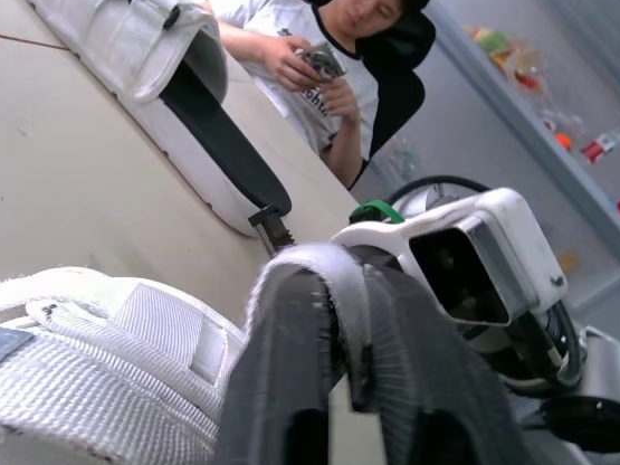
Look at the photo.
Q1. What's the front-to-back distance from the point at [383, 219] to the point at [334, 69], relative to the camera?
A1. 68.6 centimetres

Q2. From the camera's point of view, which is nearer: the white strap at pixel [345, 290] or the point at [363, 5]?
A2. The white strap at pixel [345, 290]

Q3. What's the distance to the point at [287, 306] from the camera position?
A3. 7.4 centimetres

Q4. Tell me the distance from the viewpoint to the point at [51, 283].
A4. 10.7 centimetres

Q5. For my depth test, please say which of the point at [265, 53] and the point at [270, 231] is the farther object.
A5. The point at [265, 53]

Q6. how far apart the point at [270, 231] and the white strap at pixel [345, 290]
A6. 12.4 centimetres

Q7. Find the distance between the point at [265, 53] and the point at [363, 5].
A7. 27.5 centimetres

